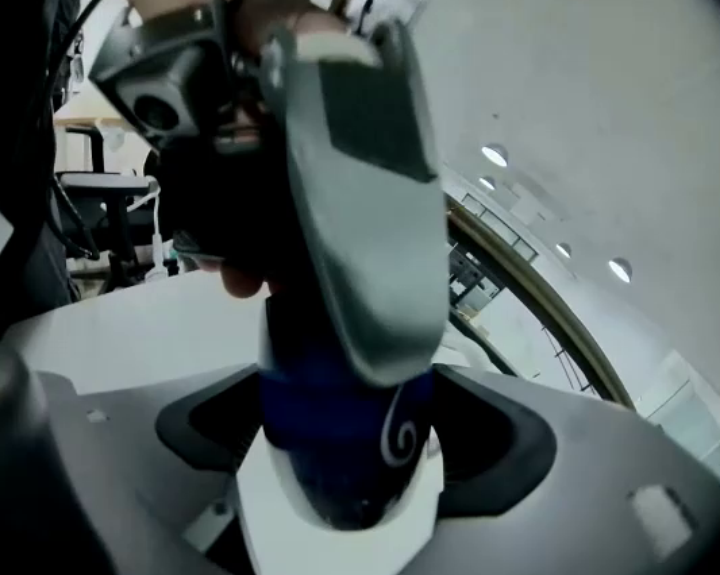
If I'm looking through this camera, how far away is point (439, 324)?
A. 13.2 cm
B. 8.7 cm
C. 5.7 cm
D. 20.1 cm
Answer: C
Tell me the distance between the camera and point (243, 338).
A. 23.2 cm
B. 48.5 cm
Answer: A
Depth reading at point (541, 282)?
A. 141.7 cm
B. 76.3 cm
C. 41.1 cm
D. 22.1 cm
Answer: C
Give me the range from the camera to point (338, 172).
A. 3.1 cm
B. 4.4 cm
Answer: B
What's the z-distance of point (197, 369) from the camera?
A. 17.6 cm
B. 9.7 cm
Answer: A
If I'm looking through this camera, how far away is point (318, 201)?
A. 7.6 cm
B. 4.6 cm
Answer: B
